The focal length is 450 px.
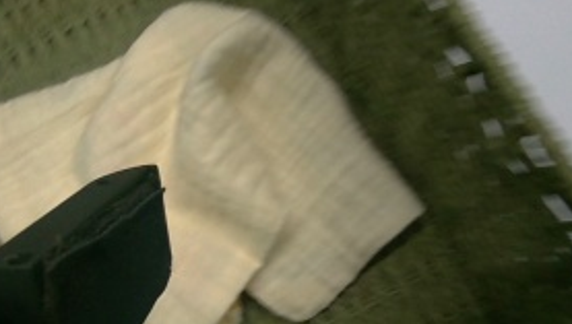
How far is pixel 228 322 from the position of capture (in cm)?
20.4

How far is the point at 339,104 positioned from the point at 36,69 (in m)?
0.167

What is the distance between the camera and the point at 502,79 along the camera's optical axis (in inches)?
4.38

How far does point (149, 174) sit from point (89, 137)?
135mm

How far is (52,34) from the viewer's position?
26.7 cm

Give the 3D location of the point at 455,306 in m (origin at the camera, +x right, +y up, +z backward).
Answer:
(0.080, -0.068, -0.200)

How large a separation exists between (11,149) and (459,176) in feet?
0.674

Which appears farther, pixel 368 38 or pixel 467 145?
pixel 368 38

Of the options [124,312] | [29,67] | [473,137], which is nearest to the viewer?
[124,312]

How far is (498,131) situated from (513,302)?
0.085 metres

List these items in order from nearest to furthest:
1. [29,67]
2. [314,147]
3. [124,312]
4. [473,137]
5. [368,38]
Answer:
[124,312] → [473,137] → [368,38] → [314,147] → [29,67]

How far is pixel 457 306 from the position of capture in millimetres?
200

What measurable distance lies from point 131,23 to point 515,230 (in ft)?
0.736

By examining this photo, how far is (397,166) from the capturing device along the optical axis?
0.222 m

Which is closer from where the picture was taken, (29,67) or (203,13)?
(203,13)

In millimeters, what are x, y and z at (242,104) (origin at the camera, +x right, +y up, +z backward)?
(-19, 27, -218)

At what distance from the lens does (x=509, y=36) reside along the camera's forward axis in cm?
24.1

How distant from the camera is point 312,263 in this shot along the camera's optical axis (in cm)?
20.3

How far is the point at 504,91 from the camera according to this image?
0.112 m

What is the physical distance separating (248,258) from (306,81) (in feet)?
0.282

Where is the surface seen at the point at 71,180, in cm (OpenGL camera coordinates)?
(-10.1, -1.0, -22.8)

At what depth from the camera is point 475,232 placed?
0.170 meters

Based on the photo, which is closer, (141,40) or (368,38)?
(368,38)
